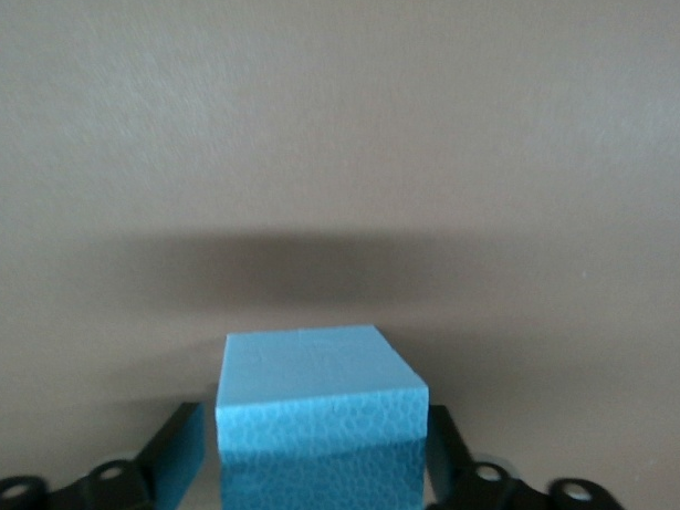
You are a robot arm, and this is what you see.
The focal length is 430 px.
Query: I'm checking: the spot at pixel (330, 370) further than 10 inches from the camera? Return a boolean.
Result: False
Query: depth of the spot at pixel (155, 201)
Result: I'd say 6.0 inches.
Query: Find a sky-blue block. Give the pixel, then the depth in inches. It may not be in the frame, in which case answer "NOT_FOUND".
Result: (316, 405), 4.8 inches
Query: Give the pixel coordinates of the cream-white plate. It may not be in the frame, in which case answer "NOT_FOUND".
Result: NOT_FOUND
